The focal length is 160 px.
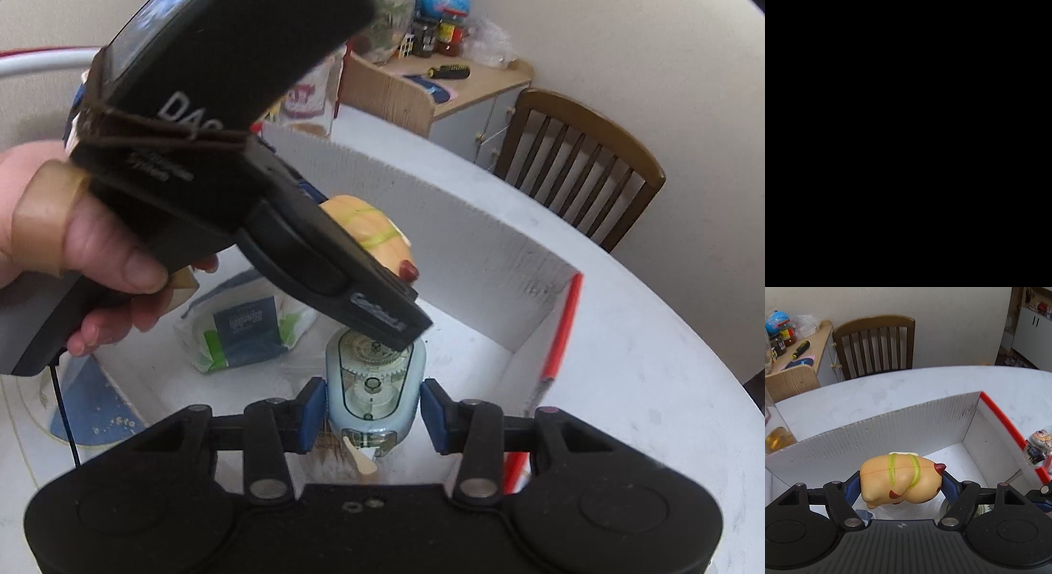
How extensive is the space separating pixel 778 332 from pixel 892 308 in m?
0.627

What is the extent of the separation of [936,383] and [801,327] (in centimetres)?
72.7

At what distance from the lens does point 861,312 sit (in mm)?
723

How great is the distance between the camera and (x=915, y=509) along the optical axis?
0.199 metres

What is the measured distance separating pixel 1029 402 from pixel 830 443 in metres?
0.454

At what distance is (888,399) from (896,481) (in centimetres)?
24.2

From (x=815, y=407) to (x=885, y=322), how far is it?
686mm

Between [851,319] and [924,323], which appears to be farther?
[924,323]

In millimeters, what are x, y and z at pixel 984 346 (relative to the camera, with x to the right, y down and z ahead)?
(627, -688, 1127)

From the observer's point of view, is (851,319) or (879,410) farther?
(851,319)

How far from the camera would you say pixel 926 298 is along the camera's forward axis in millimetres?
752

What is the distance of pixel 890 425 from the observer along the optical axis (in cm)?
17.3

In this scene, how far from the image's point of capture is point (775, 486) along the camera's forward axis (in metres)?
0.137

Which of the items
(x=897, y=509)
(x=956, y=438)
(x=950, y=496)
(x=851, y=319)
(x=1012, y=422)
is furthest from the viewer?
(x=851, y=319)

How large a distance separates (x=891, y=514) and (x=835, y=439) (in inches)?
4.70

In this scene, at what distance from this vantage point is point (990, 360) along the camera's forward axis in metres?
1.255

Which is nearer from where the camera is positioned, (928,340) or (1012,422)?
(1012,422)

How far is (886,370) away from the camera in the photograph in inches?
39.03

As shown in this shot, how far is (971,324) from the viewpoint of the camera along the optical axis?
0.949 meters

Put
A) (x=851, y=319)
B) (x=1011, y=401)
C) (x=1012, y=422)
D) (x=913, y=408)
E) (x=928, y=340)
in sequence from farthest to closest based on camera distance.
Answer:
(x=928, y=340)
(x=851, y=319)
(x=1011, y=401)
(x=1012, y=422)
(x=913, y=408)

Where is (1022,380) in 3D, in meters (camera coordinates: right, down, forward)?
(0.364, -0.161, 0.416)

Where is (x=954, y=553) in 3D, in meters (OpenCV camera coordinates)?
(0.016, 0.041, 0.042)

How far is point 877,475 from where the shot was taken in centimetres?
11.9
